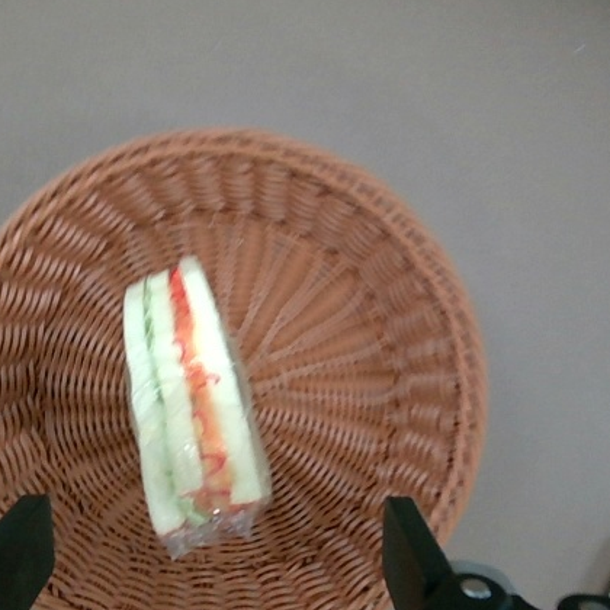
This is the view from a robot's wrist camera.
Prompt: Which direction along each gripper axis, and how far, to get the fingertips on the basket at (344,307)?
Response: right 6.2 cm, up 3.3 cm, forward 18.7 cm

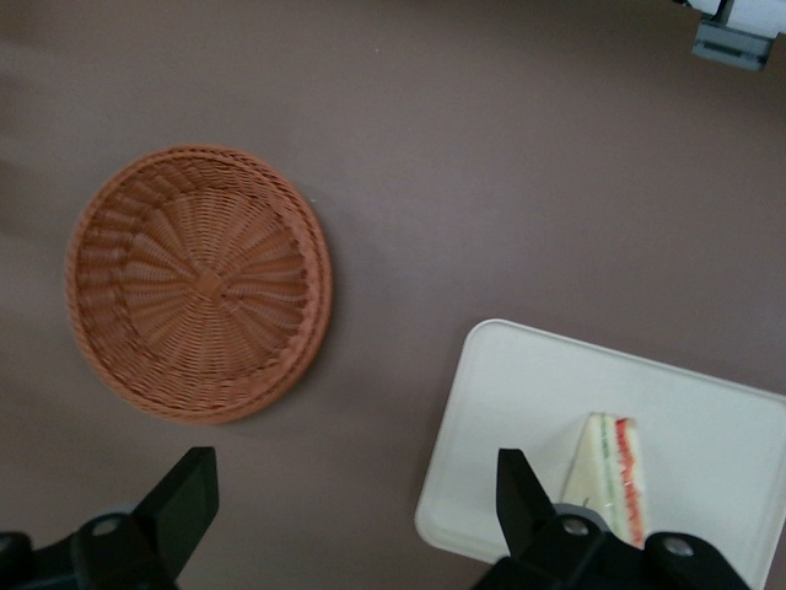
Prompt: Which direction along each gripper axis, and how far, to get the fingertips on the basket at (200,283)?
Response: left 20.7 cm, up 1.0 cm, forward 38.1 cm

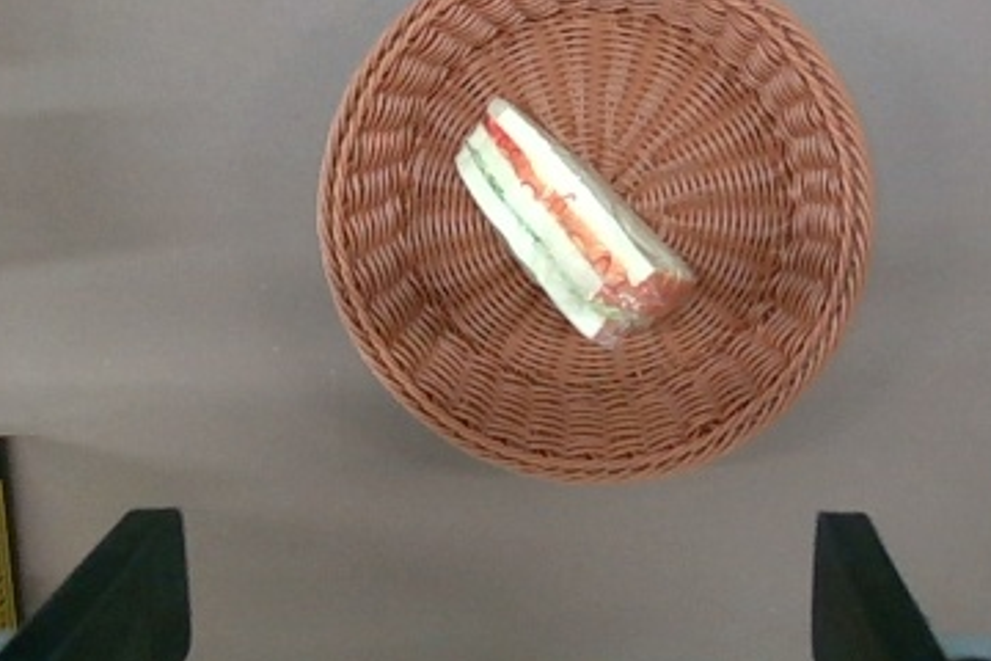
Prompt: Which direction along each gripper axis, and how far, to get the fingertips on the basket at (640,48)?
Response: right 4.3 cm, up 5.6 cm, forward 44.3 cm

